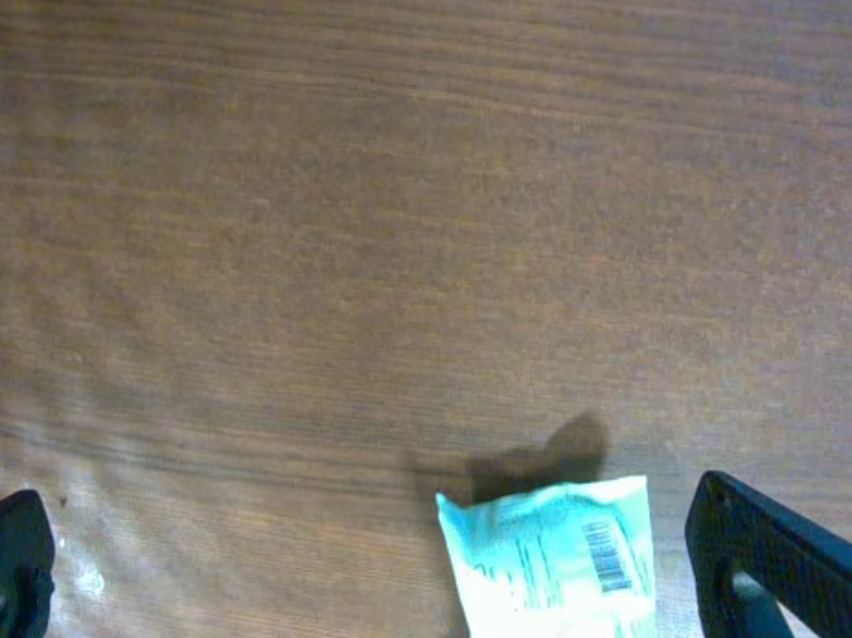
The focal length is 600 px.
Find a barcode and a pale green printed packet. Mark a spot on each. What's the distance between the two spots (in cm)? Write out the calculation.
Barcode: pixel (604, 550), depth ~ 21.3 cm
Pale green printed packet: pixel (547, 546), depth ~ 21.5 cm
Difference in the image plane ~ 2.0 cm
Depth difference = 21.5 - 21.3 = 0.2 cm
Total distance = sqrt(difference in the image plane**2 + depth difference**2) = sqrt(2.0**2 + 0.2**2) = 2.0 cm
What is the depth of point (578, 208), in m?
0.234
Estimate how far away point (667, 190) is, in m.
0.230
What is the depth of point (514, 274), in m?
0.238
